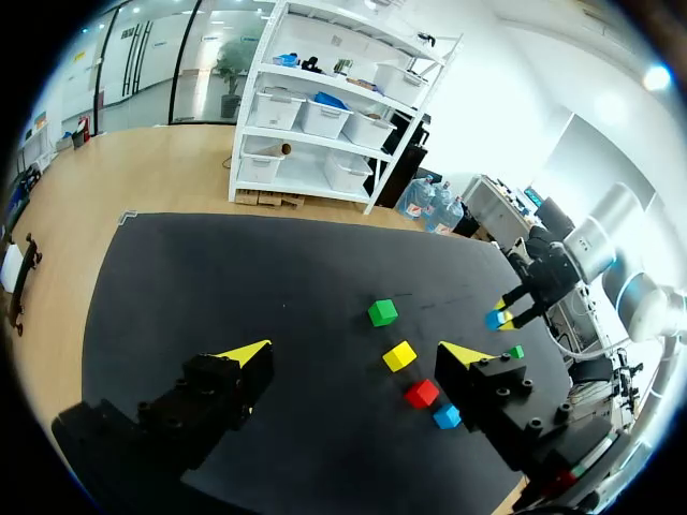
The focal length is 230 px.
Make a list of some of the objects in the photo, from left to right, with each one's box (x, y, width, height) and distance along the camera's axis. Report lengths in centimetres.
white storage shelf: [236, 153, 134, 50]; 155.9 cm
white plastic bin: [239, 152, 45, 31]; 126.9 cm
white storage shelf: [244, 121, 148, 41]; 115.4 cm
white plastic bin: [254, 88, 52, 42]; 101.1 cm
cardboard tube: [254, 143, 37, 14]; 124.3 cm
white storage shelf: [258, 62, 158, 54]; 102.1 cm
white plastic bin: [302, 99, 50, 39]; 117.3 cm
white plastic bin: [324, 151, 48, 42]; 152.8 cm
white plastic bin: [342, 112, 54, 37]; 130.9 cm
green cube: [368, 299, 30, 28]; 32.5 cm
white plastic bin: [375, 63, 53, 43]; 105.9 cm
yellow cube: [382, 341, 34, 31]; 28.8 cm
large water bottle: [396, 176, 39, 44]; 196.2 cm
red cube: [405, 380, 34, 29]; 25.5 cm
large water bottle: [422, 181, 31, 37]; 198.0 cm
large water bottle: [425, 196, 39, 39]; 199.5 cm

